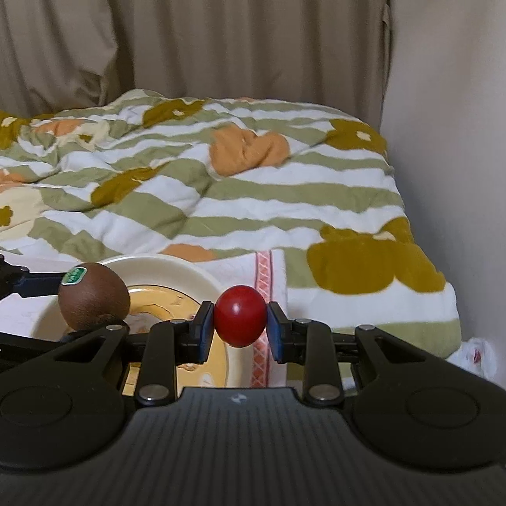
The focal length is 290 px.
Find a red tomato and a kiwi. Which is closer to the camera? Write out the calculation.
Red tomato: pixel (239, 317), depth ≈ 12.8 cm
Kiwi: pixel (94, 296), depth ≈ 17.0 cm
Depths: 12.8 < 17.0
Closer to the camera: red tomato
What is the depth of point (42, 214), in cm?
65.0
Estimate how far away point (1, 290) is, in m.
0.149
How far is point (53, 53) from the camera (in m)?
0.906
